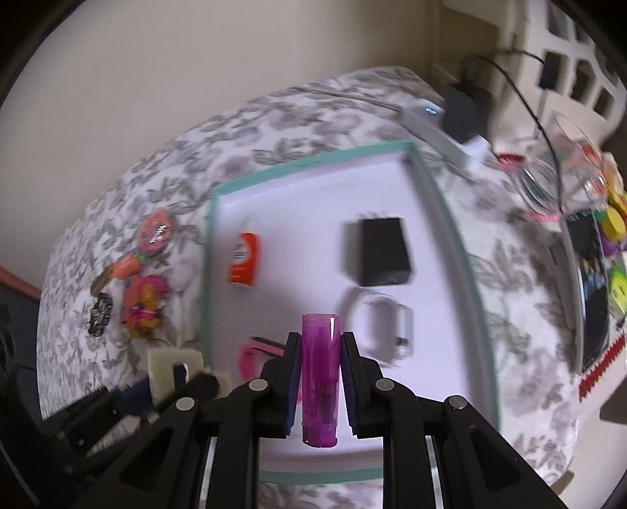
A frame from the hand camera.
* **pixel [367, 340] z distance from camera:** 7.4 inches
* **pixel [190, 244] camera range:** 10.6 inches
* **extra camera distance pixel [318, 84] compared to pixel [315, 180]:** 3.4 inches
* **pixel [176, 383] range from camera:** 4.2 inches
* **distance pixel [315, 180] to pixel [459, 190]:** 6.3 inches
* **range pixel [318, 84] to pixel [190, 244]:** 14.2 inches
